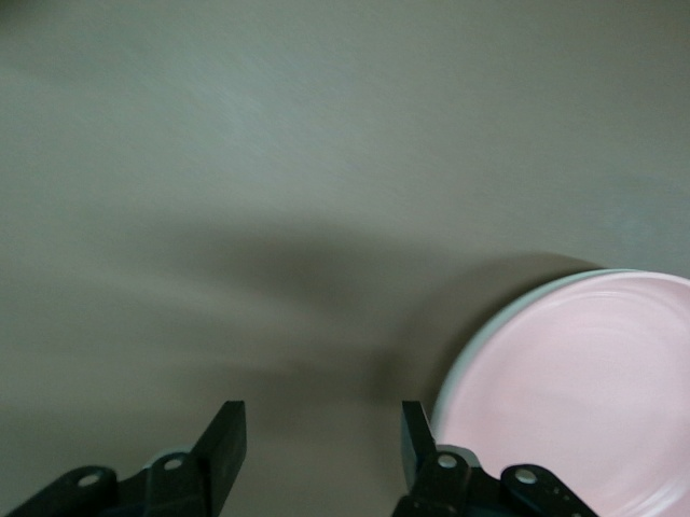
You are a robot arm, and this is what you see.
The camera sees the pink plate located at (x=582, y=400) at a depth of 25.1 centimeters.
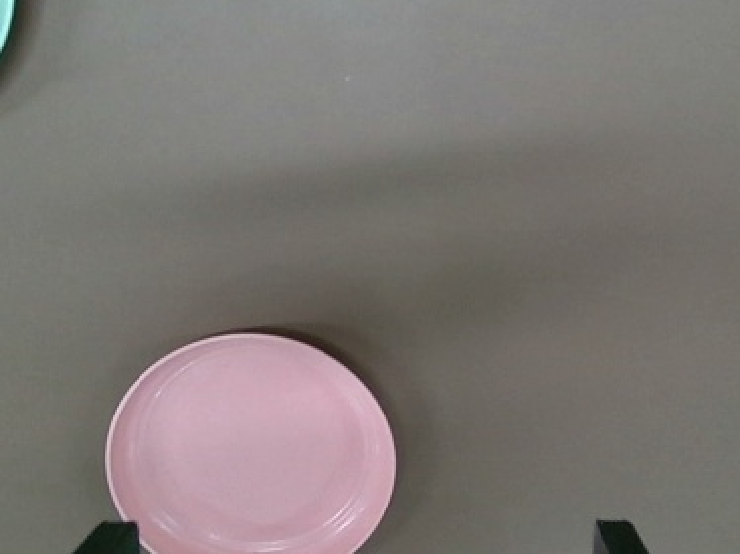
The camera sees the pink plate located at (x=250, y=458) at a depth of 56.1 centimeters.
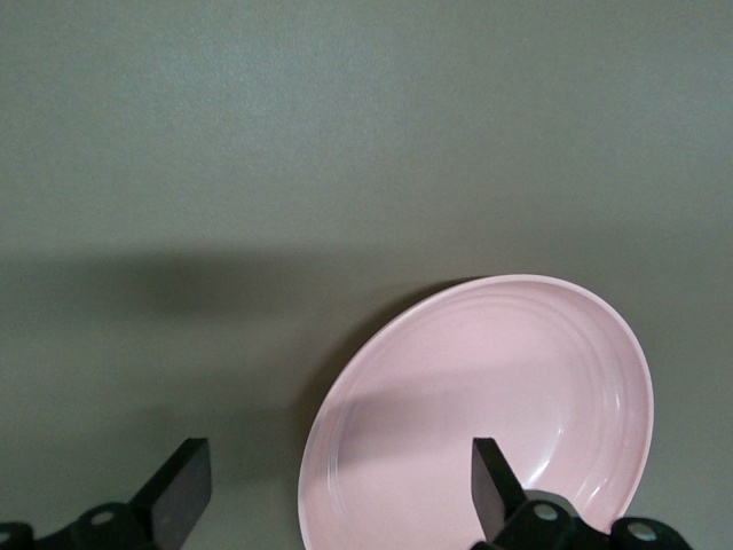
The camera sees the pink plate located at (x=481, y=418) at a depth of 23.7 centimeters.
